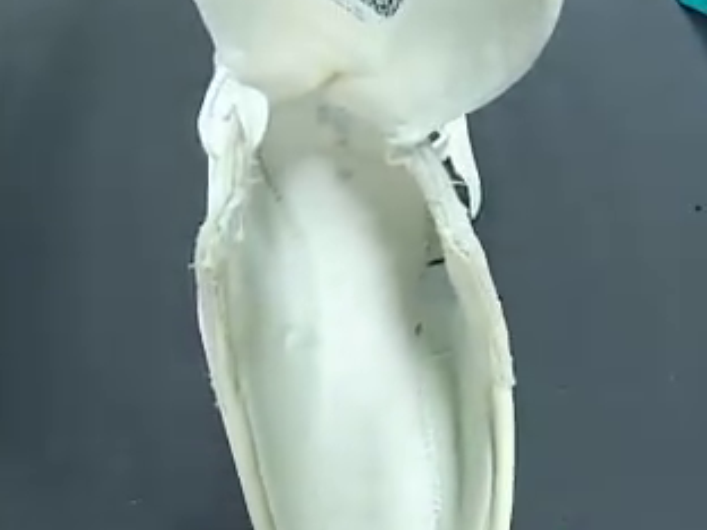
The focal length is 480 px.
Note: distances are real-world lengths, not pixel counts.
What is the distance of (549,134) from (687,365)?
13.8cm

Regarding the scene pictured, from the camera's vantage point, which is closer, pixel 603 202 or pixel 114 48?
pixel 603 202

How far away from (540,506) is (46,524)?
0.25 meters

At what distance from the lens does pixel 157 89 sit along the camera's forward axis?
0.23 metres

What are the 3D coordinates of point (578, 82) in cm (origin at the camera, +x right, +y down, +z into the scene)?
(12.0, -10.9, 23.2)

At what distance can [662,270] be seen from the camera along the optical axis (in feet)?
0.68

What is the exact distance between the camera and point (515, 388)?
0.20 m

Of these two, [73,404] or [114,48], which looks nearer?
[73,404]

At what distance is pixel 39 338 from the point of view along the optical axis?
0.20 metres

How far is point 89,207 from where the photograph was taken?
8.66 inches

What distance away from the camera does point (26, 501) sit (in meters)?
0.19

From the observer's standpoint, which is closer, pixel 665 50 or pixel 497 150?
pixel 497 150

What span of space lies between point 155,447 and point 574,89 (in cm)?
27.9

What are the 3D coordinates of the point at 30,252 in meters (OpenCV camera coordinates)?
(-0.173, -0.018, 0.216)

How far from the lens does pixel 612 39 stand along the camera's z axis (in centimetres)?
24.1

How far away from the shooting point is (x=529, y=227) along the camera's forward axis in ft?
0.70

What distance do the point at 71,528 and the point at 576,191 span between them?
306 mm
